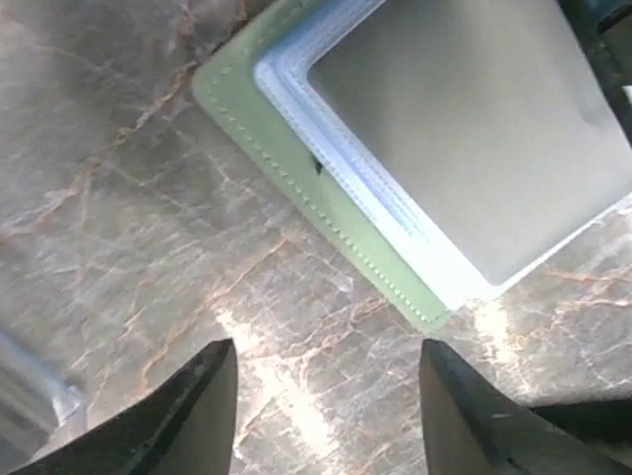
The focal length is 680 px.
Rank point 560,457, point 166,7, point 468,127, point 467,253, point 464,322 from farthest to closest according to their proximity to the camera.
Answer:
point 464,322 → point 467,253 → point 468,127 → point 166,7 → point 560,457

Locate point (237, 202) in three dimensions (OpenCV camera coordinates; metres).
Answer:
(-0.019, -0.008, 0.165)

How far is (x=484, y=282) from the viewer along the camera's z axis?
188mm

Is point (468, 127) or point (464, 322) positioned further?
point (464, 322)

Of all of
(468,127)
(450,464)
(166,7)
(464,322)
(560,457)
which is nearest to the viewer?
(560,457)

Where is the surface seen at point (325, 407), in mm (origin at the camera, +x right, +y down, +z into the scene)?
(3, 55, 217)

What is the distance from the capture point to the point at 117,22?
0.441 feet

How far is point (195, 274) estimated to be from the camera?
0.174 meters

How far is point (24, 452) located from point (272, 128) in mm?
118

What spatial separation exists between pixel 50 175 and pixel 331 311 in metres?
0.084

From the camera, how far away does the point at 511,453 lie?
0.274 feet

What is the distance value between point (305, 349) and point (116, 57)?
0.099 metres

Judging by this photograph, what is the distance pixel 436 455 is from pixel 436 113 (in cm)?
7.5

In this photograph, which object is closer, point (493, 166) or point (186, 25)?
point (186, 25)

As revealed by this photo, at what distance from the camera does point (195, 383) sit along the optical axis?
0.114 metres

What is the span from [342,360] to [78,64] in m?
0.114

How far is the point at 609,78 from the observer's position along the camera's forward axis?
0.517 feet

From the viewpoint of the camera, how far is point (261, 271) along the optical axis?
178mm

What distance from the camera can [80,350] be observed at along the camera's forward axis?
17.8cm

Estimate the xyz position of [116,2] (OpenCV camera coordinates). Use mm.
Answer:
(-38, -45, 133)

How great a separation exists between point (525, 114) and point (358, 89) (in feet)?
0.136

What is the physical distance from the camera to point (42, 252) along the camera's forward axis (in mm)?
159

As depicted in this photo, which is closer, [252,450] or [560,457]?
[560,457]
